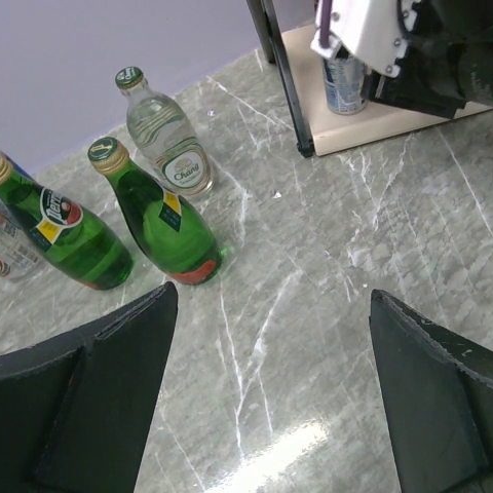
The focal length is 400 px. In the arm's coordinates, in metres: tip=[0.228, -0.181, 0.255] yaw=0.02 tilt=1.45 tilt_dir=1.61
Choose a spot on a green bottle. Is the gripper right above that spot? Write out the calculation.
Green bottle: at (169, 231)
Where the gripper would land: (332, 417)
Offset right in the picture ≈ -0.131 m
Offset up in the picture ≈ 0.145 m
Picture right, in the arm's axes = (cos(yaw), sin(yaw)) = (cos(0.02), sin(0.02)) = (1.000, 0.020)
Picture up, in the arm's axes = (-sin(yaw), cos(yaw)) = (-0.020, 1.000)
Move = offset right × picture right + offset up × picture up = -0.131 × (1.000, 0.020) + 0.145 × (-0.020, 1.000) = (-0.134, 0.142) m
New position = tip + move = (0.228, -0.181) + (-0.134, 0.142) = (0.094, -0.039) m
Length of the move = √((-0.134)² + 0.142²) = 0.195 m
Lined up (within 0.02 m)? 0.195 ≥ 0.02, so no
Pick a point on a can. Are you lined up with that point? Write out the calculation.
Can: at (345, 71)
Where the gripper would land: (332, 417)
Offset right in the picture ≈ 0.041 m
Offset up in the picture ≈ 0.343 m
Picture right, in the arm's axes = (cos(yaw), sin(yaw)) = (cos(0.02), sin(0.02)) = (1.000, 0.020)
Picture up, in the arm's axes = (-sin(yaw), cos(yaw)) = (-0.020, 1.000)
Move = offset right × picture right + offset up × picture up = 0.041 × (1.000, 0.020) + 0.343 × (-0.020, 1.000) = (0.034, 0.344) m
New position = tip + move = (0.228, -0.181) + (0.034, 0.344) = (0.262, 0.163) m
Length of the move = √(0.034² + 0.344²) = 0.346 m
Lined up (within 0.02 m)? 0.346 ≥ 0.02, so no
